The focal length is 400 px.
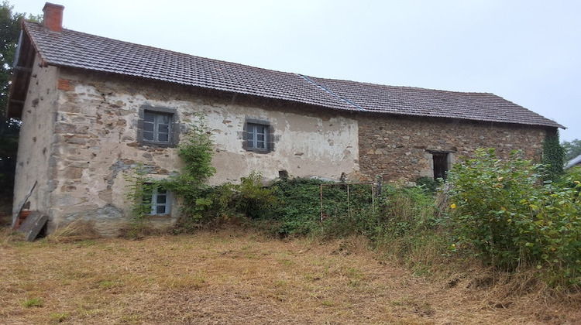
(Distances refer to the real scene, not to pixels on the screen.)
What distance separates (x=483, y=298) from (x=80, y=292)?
14.7 feet

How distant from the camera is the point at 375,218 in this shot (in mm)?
7309

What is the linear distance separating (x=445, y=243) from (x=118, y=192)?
22.7 ft

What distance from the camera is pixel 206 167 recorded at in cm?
962

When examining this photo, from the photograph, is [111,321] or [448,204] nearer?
[111,321]

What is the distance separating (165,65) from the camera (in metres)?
10.8

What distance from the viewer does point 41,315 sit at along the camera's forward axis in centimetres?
377

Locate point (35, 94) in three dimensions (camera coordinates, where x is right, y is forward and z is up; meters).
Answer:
(-6.94, 10.79, 1.87)

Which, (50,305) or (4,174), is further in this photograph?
(4,174)

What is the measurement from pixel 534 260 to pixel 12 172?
15.7 metres

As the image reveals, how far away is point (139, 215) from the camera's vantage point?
347 inches

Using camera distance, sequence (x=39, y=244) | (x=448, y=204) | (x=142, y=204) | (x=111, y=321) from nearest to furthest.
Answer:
(x=111, y=321) < (x=448, y=204) < (x=39, y=244) < (x=142, y=204)

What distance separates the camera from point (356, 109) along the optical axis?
1219 centimetres

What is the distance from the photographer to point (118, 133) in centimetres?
905

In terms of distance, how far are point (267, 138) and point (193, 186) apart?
2683mm

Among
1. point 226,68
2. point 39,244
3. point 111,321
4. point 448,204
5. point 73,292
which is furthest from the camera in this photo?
point 226,68

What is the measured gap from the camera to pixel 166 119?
9.88m

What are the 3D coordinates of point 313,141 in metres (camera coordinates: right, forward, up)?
(0.67, 11.71, 0.63)

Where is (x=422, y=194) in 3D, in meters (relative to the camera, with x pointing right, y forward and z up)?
(2.76, 8.28, -0.67)

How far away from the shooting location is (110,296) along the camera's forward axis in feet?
14.1

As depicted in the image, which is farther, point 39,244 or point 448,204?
point 39,244

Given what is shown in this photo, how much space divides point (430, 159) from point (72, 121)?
10416 millimetres

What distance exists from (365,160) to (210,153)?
5025 mm
